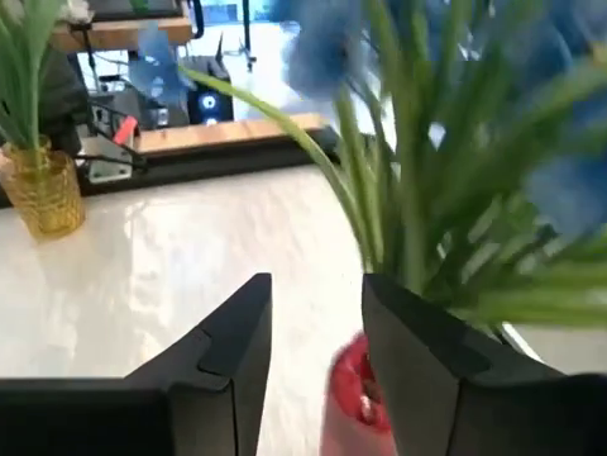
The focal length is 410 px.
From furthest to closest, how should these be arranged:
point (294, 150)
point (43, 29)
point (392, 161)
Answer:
point (294, 150) > point (43, 29) > point (392, 161)

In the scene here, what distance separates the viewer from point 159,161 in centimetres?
55.9

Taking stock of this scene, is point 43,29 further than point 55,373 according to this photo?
Yes

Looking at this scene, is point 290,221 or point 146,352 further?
point 290,221

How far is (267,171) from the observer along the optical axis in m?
0.565

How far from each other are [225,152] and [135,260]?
0.228 meters

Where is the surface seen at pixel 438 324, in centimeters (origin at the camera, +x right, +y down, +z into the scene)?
(2.5, 1.8, 7.6)

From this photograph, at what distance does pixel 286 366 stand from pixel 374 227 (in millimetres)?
226

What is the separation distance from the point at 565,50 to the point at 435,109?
1.17 inches

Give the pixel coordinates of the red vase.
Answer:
[355, 379]

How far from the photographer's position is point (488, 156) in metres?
0.106

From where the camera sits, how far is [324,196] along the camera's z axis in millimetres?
517

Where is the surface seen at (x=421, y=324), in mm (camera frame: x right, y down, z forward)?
(22, 18, 77)

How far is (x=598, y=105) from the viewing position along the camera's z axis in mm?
93

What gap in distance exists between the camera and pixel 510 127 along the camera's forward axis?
10.2 centimetres

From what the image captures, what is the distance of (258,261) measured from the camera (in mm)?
421

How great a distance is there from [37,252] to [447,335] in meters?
0.470

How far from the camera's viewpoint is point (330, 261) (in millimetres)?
423
